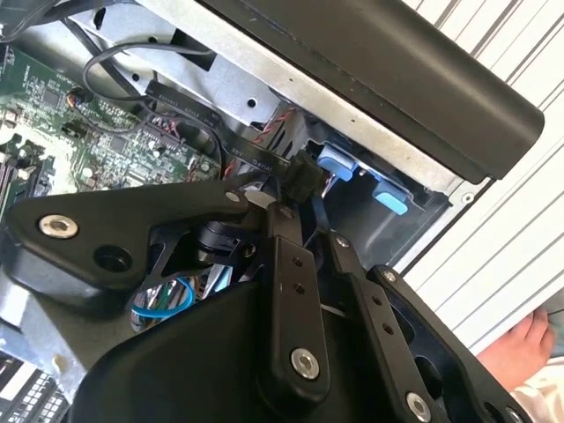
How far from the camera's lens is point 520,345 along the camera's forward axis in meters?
0.55

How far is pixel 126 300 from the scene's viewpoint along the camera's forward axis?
68 millimetres

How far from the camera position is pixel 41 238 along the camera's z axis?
0.06m

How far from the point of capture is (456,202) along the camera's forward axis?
0.487 feet

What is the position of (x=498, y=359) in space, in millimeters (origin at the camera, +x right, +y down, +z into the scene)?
(348, 237, 553)

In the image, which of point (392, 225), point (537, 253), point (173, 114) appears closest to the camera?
point (392, 225)

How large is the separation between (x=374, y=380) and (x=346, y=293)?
29 mm

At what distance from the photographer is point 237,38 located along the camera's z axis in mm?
119

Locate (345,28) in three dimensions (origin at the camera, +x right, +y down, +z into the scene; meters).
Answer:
(0.022, -0.062, 0.117)

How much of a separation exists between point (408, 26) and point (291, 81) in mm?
44

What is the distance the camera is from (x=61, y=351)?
0.06 meters

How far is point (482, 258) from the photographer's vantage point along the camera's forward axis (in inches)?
14.49

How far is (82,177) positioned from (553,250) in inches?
18.53

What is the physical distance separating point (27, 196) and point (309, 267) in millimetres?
317

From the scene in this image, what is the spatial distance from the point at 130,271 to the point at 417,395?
61mm

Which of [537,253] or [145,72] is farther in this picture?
[537,253]

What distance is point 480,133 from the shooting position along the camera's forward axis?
13.3 centimetres

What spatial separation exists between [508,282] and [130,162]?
0.41m

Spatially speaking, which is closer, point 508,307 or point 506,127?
point 506,127

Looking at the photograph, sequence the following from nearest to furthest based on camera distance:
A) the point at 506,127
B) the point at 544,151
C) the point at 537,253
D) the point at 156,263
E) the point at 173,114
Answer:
1. the point at 156,263
2. the point at 506,127
3. the point at 173,114
4. the point at 544,151
5. the point at 537,253

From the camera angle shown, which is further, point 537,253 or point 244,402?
point 537,253

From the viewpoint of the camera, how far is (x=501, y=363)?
0.55m

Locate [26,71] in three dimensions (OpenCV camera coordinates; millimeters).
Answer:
(-197, -108, 267)
